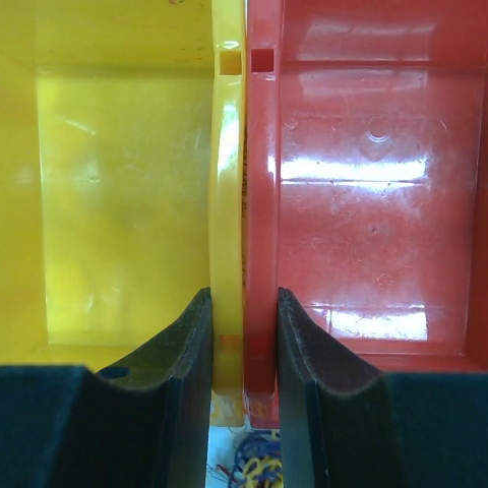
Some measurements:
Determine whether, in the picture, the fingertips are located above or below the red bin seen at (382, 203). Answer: below
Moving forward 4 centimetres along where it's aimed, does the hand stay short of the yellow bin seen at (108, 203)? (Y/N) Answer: Y
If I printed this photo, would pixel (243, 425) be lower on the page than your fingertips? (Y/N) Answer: Y
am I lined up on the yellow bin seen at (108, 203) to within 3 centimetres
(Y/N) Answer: N
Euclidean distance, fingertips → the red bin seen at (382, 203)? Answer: 9 centimetres
